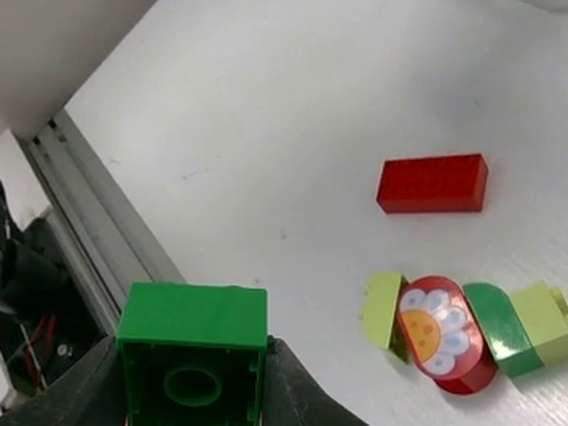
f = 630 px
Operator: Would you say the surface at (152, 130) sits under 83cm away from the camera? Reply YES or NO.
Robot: YES
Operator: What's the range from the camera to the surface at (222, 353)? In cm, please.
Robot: Approximately 13.7cm.
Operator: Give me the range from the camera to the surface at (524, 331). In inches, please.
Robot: I'd say 12.7in.
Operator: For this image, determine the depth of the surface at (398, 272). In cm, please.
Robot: 41.0cm.
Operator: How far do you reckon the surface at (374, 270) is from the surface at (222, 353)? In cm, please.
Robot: Roughly 29.1cm in a straight line.
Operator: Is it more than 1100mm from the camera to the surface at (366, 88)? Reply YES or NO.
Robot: NO
